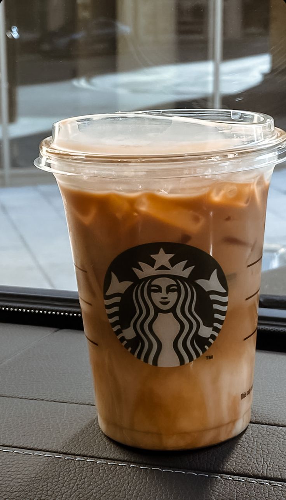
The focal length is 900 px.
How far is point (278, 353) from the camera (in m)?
0.461
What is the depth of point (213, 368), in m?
0.362
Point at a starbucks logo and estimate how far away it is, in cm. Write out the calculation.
Position in the image: (166, 301)
Edges: (122, 253), (207, 348)
Apparent span = √((207 - 122)² + (348 - 253)²) = 127 px
Real span ≈ 5.0 cm
Depth = focal length · real span / apparent span = 900 · 5.0 / 127 = 35.4 cm
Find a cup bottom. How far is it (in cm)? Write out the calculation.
Position in the image: (175, 439)
Edges: (104, 433), (245, 428)
Apparent span = √((245 - 104)² + (433 - 428)²) = 141 px
Real span ≈ 5.8 cm
Depth = focal length · real span / apparent span = 900 · 5.8 / 141 = 37.0 cm
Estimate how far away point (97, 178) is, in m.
0.343
